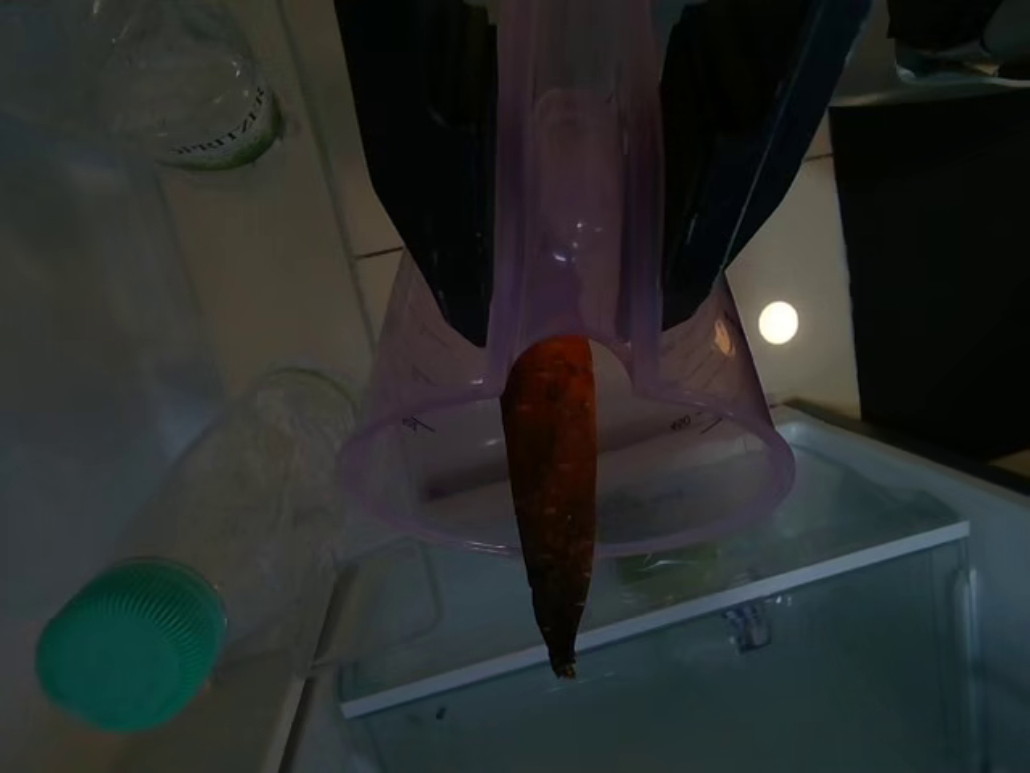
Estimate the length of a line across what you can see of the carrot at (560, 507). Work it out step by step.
Actual size: about 1.3 cm
Edge pixels: (515, 509), (594, 506)
Apparent size = sqrt((594 - 515)^2 + (509 - 506)^2) = 79 px
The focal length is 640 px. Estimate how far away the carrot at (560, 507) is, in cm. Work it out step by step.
Distance = focal length * actual size / apparent size = 640 * 1.3 / 79 = 10.5 cm
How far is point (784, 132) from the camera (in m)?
0.070
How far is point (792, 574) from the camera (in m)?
0.440
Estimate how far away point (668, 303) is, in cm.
9.1
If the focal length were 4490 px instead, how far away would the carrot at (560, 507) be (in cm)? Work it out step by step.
Distance = focal length * actual size / apparent size = 4490 * 1.3 / 79 = 73.9 cm
